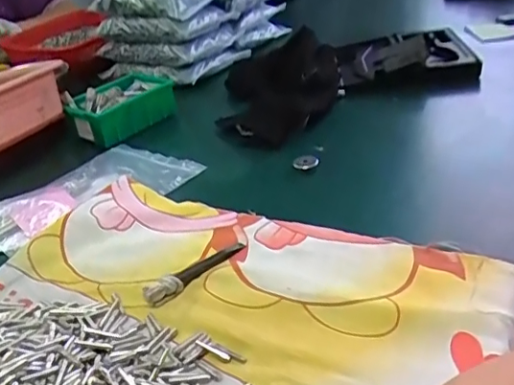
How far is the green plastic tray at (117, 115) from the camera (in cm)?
82.6
